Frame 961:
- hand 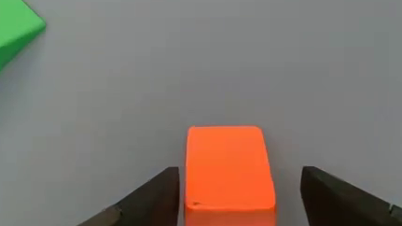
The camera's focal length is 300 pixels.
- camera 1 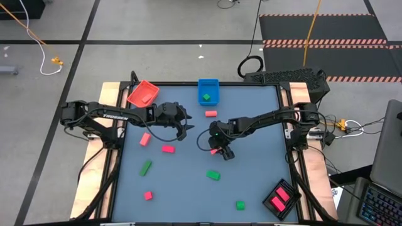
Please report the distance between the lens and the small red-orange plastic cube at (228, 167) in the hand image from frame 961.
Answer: 9.7 cm
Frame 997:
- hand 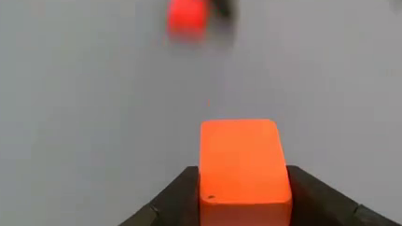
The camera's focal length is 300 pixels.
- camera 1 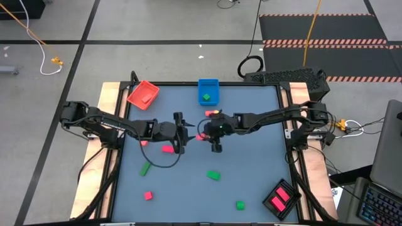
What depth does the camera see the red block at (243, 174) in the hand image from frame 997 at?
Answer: 9.7 cm
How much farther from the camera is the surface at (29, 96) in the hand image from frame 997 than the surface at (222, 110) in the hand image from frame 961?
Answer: 10.4 cm
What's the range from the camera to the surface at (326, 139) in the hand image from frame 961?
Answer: 12.1 cm
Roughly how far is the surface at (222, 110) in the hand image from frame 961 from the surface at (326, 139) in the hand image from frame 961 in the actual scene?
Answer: 4.4 cm
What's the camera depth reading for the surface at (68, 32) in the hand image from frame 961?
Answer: 13.6 cm
